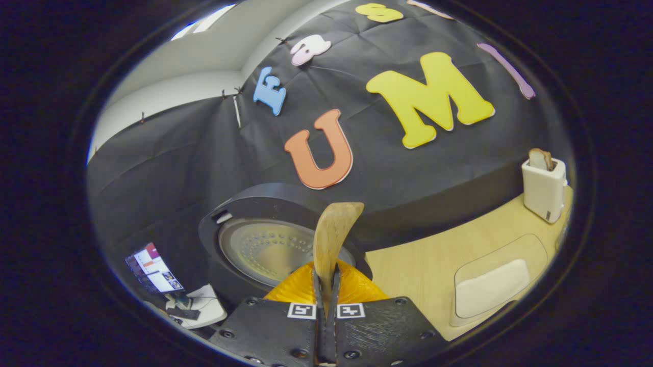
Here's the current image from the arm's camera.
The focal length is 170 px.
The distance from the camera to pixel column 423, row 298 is 28 centimeters.
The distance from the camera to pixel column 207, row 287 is 72 centimeters.
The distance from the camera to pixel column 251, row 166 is 90 centimeters.
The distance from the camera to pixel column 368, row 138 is 54 centimeters.
